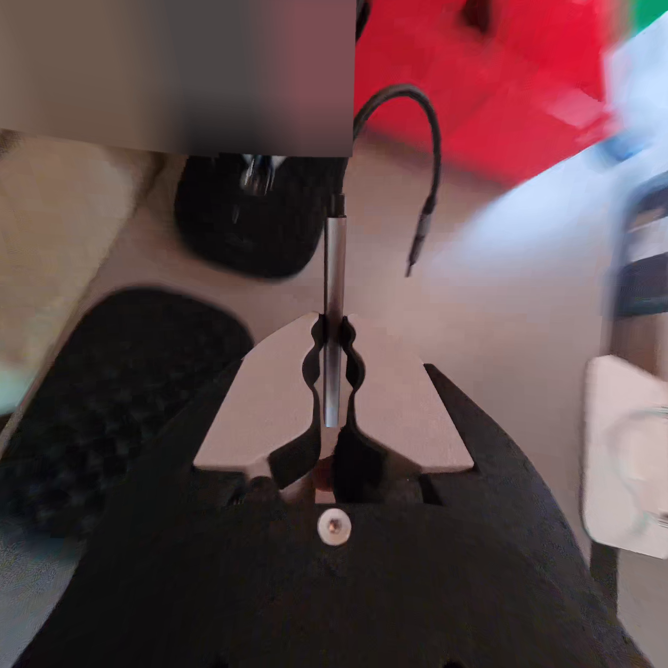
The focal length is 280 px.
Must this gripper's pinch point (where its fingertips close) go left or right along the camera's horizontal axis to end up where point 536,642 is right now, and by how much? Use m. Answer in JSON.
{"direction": "right", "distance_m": 0.028}

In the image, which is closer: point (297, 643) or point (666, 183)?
point (297, 643)

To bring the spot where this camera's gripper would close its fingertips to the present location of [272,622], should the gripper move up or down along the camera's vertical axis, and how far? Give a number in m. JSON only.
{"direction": "down", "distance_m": 0.049}

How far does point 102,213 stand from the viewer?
225mm

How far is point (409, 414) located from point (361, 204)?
0.910ft

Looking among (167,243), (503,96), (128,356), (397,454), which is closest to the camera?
(397,454)

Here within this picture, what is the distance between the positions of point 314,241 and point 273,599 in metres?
0.252

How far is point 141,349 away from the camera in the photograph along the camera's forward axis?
0.204m

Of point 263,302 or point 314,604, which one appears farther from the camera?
point 263,302

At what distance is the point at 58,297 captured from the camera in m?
0.212

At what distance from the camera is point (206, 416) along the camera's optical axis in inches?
2.96

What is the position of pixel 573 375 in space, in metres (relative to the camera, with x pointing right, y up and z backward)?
(0.307, -0.053, -0.360)

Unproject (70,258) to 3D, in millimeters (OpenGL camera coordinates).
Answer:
(-201, 58, -214)

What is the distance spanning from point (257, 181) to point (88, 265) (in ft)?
0.500

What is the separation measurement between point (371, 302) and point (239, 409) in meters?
0.227

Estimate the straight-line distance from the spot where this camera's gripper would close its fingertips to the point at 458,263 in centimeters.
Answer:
24.8

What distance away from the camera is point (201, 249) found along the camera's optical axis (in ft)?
0.767

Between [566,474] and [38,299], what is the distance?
0.541 m

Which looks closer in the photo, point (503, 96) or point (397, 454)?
point (397, 454)

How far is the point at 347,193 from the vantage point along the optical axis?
0.980ft

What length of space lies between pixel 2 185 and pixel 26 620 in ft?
0.912

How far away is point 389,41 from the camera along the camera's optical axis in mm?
236

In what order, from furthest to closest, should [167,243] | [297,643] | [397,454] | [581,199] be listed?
[581,199]
[167,243]
[397,454]
[297,643]

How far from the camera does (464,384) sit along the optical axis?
1.008ft

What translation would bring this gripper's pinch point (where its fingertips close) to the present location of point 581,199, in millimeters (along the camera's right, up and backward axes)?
(371, 192, -275)

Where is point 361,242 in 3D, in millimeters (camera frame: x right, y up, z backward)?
(29, 97, -295)

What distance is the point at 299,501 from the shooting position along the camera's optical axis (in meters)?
0.234
